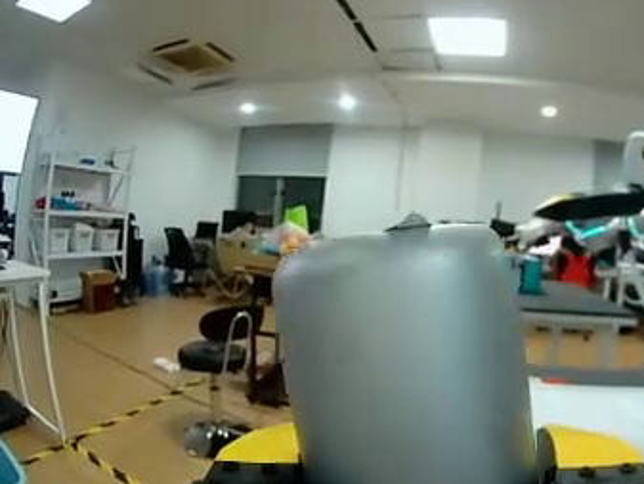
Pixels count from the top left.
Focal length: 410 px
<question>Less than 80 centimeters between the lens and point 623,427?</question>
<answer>Yes.</answer>
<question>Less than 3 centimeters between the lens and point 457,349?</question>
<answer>No.</answer>
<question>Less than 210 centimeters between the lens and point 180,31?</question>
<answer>No.</answer>
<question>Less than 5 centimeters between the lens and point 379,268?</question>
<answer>No.</answer>
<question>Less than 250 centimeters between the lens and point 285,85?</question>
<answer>No.</answer>
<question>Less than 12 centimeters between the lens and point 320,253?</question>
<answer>Yes.</answer>
